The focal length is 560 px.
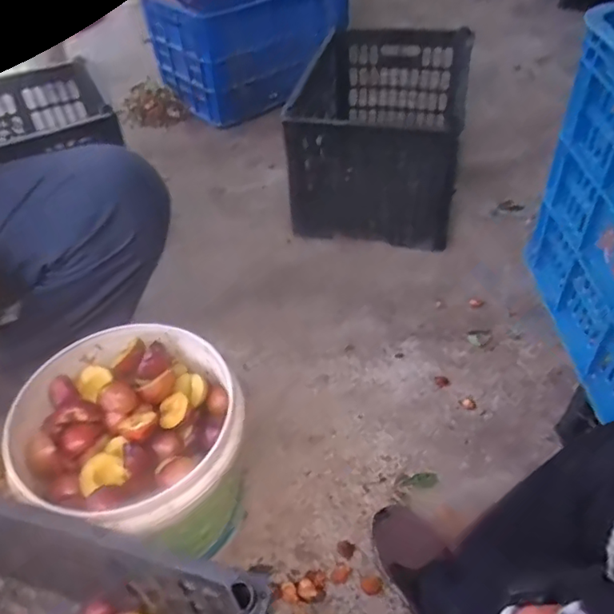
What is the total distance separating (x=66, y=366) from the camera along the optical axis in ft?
2.38

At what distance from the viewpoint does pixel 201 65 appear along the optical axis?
59.08 inches

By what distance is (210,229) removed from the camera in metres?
1.24

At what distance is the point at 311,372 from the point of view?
100.5 cm

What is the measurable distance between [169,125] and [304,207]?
2.166 ft

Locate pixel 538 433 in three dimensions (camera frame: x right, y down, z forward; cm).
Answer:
(37.8, 20.7, 91.4)

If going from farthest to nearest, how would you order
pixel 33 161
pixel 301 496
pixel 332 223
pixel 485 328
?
pixel 332 223 > pixel 485 328 > pixel 301 496 > pixel 33 161

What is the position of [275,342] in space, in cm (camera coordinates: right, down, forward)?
(-6.0, 6.7, 105.7)

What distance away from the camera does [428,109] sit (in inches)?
56.05

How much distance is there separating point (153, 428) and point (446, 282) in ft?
2.29

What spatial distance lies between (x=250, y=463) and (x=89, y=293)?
364 millimetres

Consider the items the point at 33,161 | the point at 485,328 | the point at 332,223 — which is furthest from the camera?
the point at 332,223

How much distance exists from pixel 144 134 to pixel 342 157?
0.80m

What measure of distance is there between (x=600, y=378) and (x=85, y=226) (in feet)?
1.98

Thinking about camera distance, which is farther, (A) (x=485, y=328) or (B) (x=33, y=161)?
(A) (x=485, y=328)

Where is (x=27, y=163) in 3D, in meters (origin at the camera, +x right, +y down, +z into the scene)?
(-0.344, -0.177, 0.690)

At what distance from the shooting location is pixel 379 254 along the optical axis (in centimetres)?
118.1

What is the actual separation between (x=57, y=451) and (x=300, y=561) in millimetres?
362

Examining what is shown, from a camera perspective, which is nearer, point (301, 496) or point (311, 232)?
point (301, 496)

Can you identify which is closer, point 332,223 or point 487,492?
point 487,492

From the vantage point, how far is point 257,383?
0.99 m

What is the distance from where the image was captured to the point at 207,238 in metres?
1.22

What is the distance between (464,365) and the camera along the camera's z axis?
101.1 centimetres
